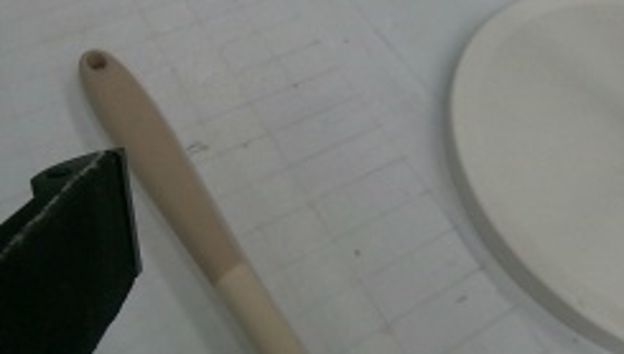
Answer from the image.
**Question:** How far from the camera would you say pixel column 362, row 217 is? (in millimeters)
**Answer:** Roughly 233 millimeters

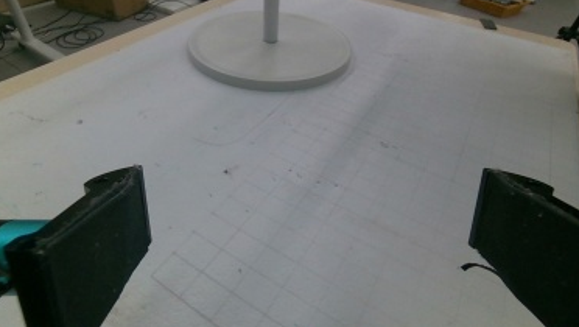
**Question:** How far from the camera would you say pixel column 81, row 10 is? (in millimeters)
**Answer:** Roughly 2023 millimeters

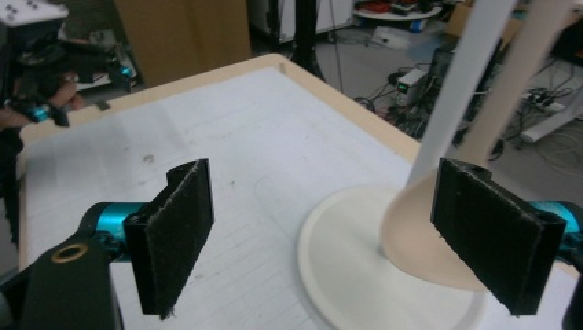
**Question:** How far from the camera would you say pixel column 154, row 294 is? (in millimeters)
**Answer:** Roughly 68 millimeters

